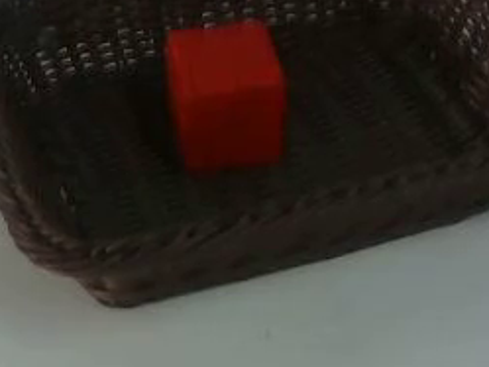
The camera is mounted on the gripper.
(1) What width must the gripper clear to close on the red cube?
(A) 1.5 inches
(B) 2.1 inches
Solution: B
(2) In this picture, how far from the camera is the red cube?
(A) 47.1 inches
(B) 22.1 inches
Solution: B
